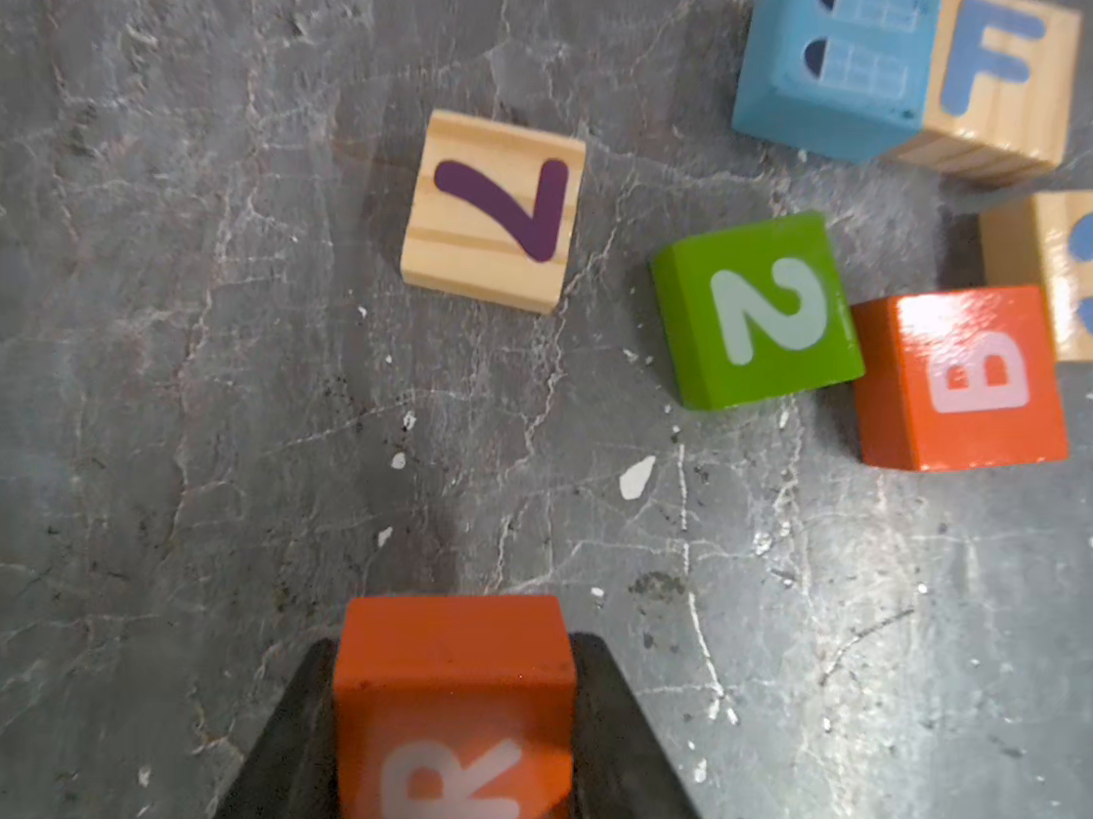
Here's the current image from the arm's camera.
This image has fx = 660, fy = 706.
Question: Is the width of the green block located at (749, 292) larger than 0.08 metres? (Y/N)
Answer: N

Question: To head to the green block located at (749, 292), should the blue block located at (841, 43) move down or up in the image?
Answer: down

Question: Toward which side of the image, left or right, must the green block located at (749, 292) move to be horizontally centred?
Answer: left

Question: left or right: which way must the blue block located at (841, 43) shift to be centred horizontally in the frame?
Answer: left

